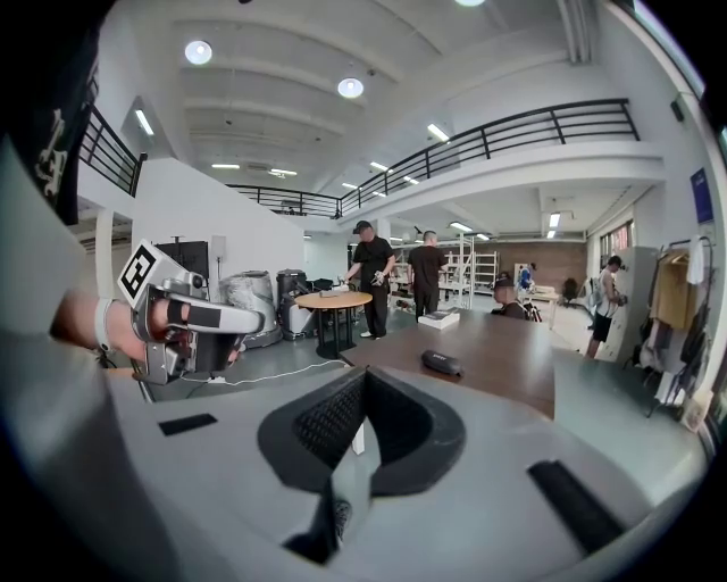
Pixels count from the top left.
Operator: Please report the distance between the lens and the spot at pixel [352, 213]. Give it in cm.
Robot: 509 centimetres.
Operator: Please report the distance between the lens and the case seen at [442, 364]. Give it in cm.
Robot: 56 centimetres.
Operator: Please report the distance between the lens and the spot at pixel [404, 146]. Give it in cm.
Robot: 499 centimetres.
Operator: Please report the distance between the lens and the spot at pixel [227, 287]. Give it in cm.
Robot: 191 centimetres.
Operator: Please report the distance between the lens and the spot at pixel [366, 277]. Give it in cm.
Robot: 245 centimetres.
